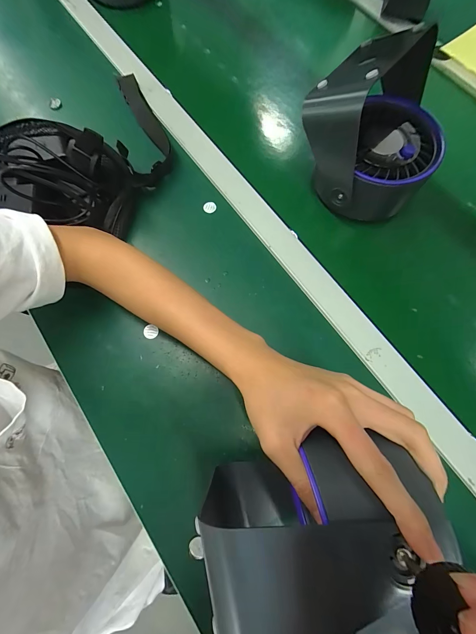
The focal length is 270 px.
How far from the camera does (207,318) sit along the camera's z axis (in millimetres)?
248

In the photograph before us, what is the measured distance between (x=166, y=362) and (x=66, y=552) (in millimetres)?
218

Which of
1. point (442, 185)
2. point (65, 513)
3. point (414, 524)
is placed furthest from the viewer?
point (442, 185)

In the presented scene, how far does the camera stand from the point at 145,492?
0.926 feet

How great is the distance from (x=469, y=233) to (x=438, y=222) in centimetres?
5.9

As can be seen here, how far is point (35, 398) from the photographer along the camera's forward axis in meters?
0.304

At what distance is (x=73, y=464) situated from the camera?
1.145ft

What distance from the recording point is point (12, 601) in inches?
8.79

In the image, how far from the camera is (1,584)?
227 mm

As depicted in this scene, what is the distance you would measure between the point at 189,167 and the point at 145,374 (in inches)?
11.89

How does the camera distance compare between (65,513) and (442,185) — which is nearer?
(65,513)

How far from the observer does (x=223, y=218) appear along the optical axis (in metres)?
0.379

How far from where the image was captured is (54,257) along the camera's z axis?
0.252m

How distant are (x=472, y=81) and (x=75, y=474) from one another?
2.651 ft

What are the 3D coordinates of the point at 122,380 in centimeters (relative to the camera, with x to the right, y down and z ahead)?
(-13.6, 7.4, 31.6)

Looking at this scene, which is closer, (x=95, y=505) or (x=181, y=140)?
(x=95, y=505)

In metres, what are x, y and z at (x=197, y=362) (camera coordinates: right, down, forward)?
(-0.048, 0.055, 0.322)

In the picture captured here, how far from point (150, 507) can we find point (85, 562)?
90 millimetres

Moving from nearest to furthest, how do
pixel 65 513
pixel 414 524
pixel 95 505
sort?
1. pixel 414 524
2. pixel 65 513
3. pixel 95 505

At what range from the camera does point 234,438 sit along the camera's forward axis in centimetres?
30.0

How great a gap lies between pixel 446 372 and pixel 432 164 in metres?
0.265

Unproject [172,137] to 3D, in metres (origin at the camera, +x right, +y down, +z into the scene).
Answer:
(-0.100, -0.275, 0.414)

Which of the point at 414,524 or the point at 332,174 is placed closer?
the point at 414,524
